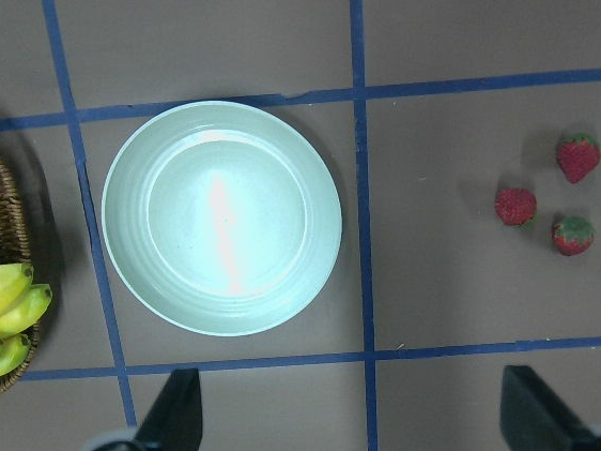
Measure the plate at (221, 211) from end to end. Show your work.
Physical span ≈ 19.7 cm
Edges: (102, 219), (340, 219)
Span in pixels = 340 − 102 = 238 px
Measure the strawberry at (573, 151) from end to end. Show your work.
Physical span ≈ 3.2 cm
Edges: (563, 139), (590, 170)
Span in pixels = √((590 − 563)² + (170 − 139)²) = 41 px
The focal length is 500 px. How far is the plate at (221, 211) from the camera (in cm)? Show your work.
Depth = focal length × physical span / span in pixels = 500 × 19.7 / 238 = 41.4 cm
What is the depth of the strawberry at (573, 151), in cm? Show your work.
Depth = focal length × physical span / span in pixels = 500 × 3.2 / 41 = 39.0 cm
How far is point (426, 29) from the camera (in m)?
0.390
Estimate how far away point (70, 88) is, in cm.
40.5
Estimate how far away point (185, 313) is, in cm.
44.1
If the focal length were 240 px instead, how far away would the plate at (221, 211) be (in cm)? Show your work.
Depth = focal length × physical span / span in pixels = 240 × 19.7 / 238 = 19.9 cm
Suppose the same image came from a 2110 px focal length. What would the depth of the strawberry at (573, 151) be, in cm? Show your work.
Depth = focal length × physical span / span in pixels = 2110 × 3.2 / 41 = 164.7 cm
